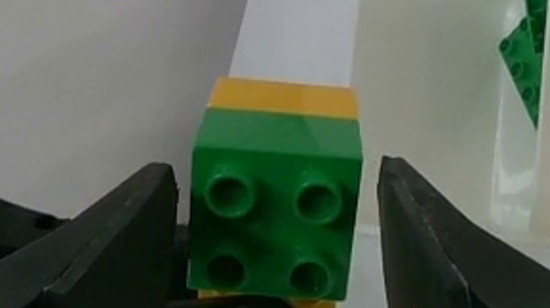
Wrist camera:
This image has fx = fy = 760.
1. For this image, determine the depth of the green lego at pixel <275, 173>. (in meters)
Around 0.140 m
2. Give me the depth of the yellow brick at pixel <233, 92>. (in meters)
Around 0.165 m
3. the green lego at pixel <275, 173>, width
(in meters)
Around 0.031 m
